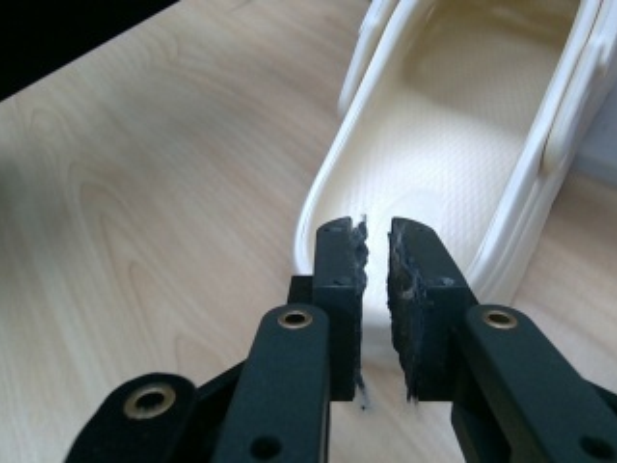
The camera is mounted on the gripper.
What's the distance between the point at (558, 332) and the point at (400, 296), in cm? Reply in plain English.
As the crow flies, the point at (558, 332) to the point at (400, 296) is 11.0 centimeters.
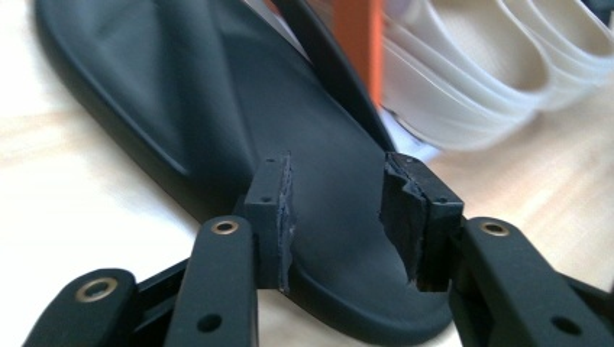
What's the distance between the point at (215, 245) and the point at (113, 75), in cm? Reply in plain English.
As the crow flies, the point at (215, 245) to the point at (113, 75) is 12.3 centimeters.
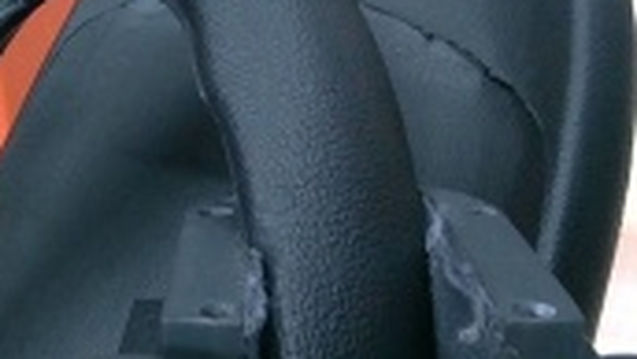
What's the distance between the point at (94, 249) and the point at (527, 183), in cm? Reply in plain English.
As the crow flies, the point at (94, 249) to the point at (527, 183) is 7.8 centimeters.
